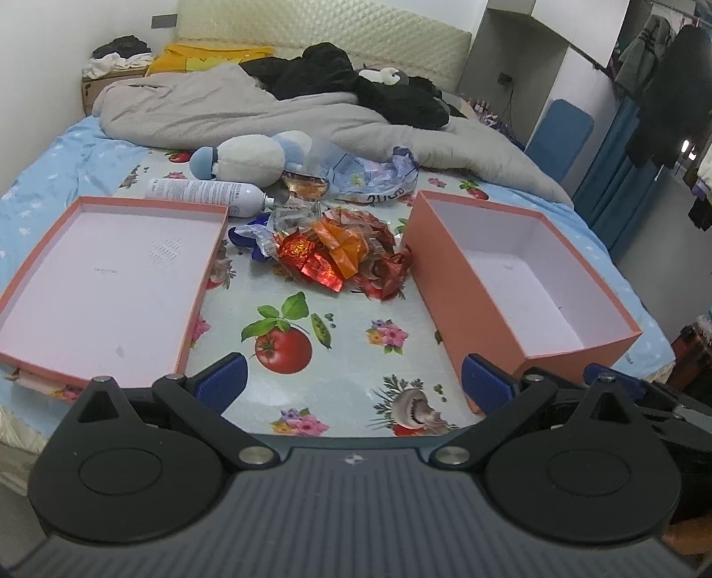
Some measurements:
> Compute the depth of the spot at 461,92 in camera coordinates. In meters, please. No need to be exact.
about 1.9 m
> From this vantage point, how far off is the spot at 335,9? In meters, please. No need to be exact.
about 1.5 m
> I'm trying to figure out if the spot at 164,227 or the spot at 378,52 is closer to the camera. Which?
the spot at 164,227
> Which is closer to where the photo was taken from, the spot at 565,105 or the spot at 498,145?
the spot at 498,145
> depth of the spot at 576,65
In meters, please. No need to be exact.
about 1.4 m
> Distance from the spot at 576,65 to the spot at 335,9? In meters, please. No need to be exact.
about 1.5 m
> How far are the spot at 461,92 and the spot at 498,145 from each other? In meters, please. No need to be exact.
about 1.2 m
